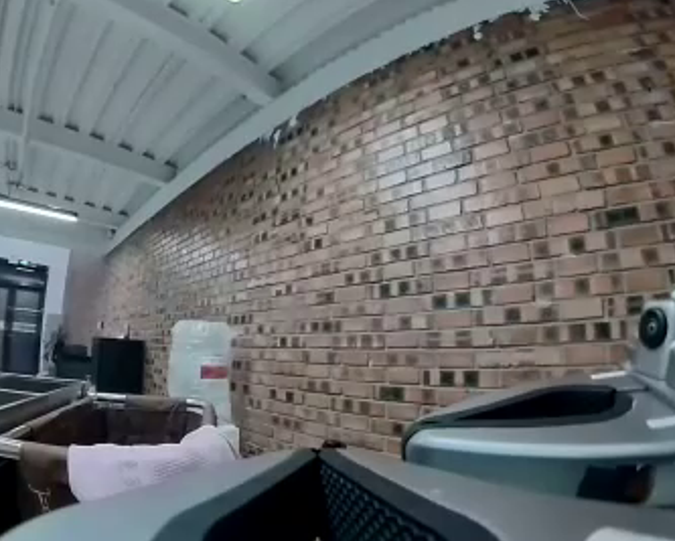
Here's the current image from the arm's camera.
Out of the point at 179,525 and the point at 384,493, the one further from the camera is the point at 384,493.
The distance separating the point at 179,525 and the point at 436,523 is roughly 2.3 inches.
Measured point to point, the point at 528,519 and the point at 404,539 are 1.2 inches apart.
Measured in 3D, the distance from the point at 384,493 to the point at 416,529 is 0.6 inches.
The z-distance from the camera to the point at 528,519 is 2.0 inches.
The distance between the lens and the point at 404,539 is 2.3 inches.
